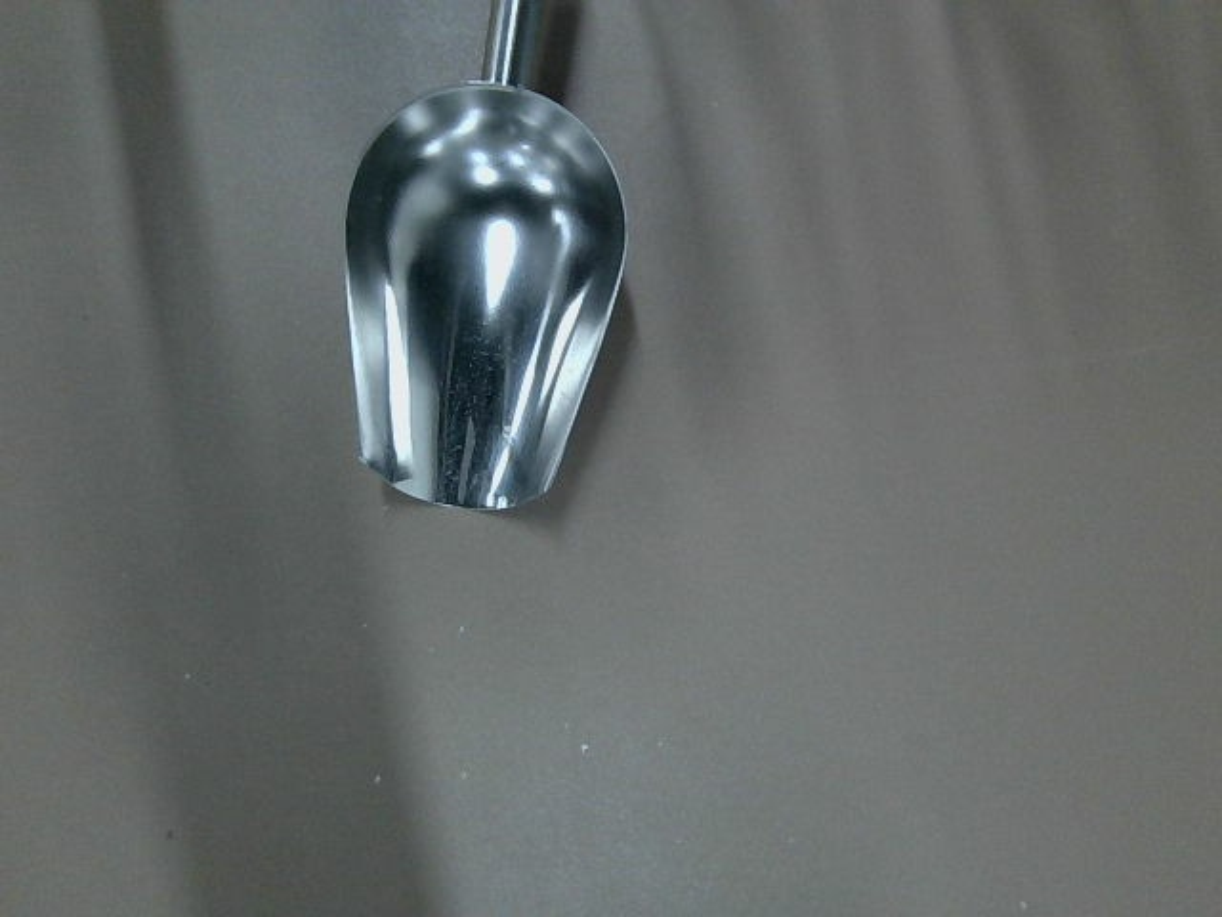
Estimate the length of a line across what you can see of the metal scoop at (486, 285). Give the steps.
Physical span ~ 15.6 cm
Endpoints: (486, 56), (486, 507)
Span in pixels = 507 - 56 = 451 px
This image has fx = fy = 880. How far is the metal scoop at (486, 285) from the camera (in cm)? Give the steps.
Depth = focal length * physical span / span in pixels = 880 * 15.6 / 451 = 30.4 cm
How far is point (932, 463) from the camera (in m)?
0.348
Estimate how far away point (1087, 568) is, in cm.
35.1
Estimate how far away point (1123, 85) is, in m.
0.359
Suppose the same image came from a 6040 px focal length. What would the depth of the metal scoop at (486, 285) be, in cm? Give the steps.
Depth = focal length * physical span / span in pixels = 6040 * 15.6 / 451 = 208.9 cm
